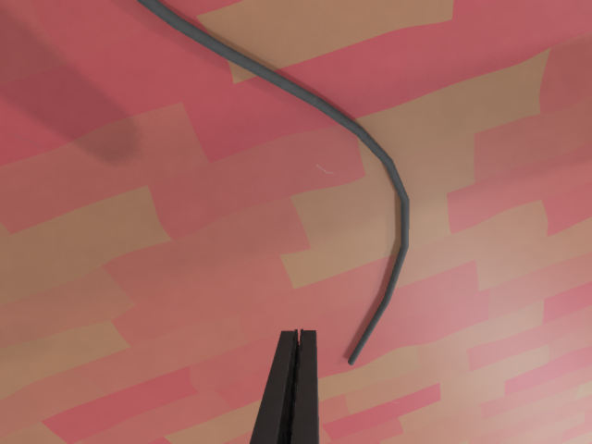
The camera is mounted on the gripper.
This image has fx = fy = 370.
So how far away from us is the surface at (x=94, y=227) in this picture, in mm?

Roughly 143 millimetres from the viewpoint.

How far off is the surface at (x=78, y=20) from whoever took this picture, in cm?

11 centimetres from the camera.

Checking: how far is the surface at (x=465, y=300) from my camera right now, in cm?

It's 20 centimetres away.

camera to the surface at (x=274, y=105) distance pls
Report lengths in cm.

Estimated at 13 centimetres.

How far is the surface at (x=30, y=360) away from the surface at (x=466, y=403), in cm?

They're about 26 centimetres apart.

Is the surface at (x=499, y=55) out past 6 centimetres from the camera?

Yep

